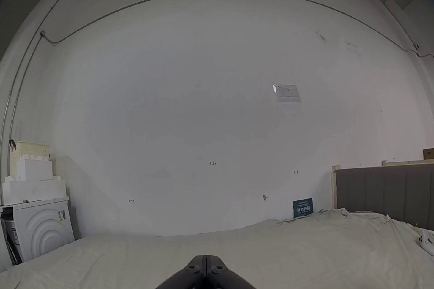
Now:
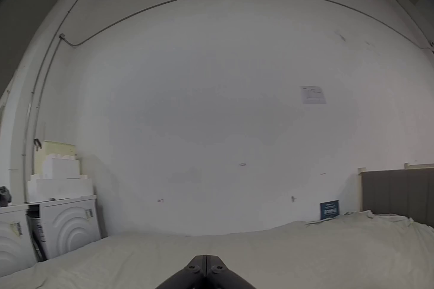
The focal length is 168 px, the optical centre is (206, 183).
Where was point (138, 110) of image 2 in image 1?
[111, 109]
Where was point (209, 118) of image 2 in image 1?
[180, 117]
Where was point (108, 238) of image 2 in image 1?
[81, 240]
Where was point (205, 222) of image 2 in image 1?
[176, 222]
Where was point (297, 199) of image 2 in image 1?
[269, 198]
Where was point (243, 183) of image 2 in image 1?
[213, 182]
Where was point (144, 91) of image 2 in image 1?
[117, 89]
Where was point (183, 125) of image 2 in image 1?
[154, 124]
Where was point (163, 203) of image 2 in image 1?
[134, 203]
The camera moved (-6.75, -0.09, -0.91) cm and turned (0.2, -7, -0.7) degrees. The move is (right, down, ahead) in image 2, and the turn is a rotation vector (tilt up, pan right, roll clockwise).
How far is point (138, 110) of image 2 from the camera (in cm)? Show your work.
In image 1: (111, 109)
Lens distortion: too large to triangulate
Depth ≈ 129.0 cm
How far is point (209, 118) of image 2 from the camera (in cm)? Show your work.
In image 1: (180, 117)
Lens distortion: small
Corrected for the turn = (180, 117) rotated by (-0.2, 7, 0.7) degrees = (202, 118)
Disparity in x = 202 − 209 = -7 px, too small to triangulate
Depth ≈ 119.9 cm
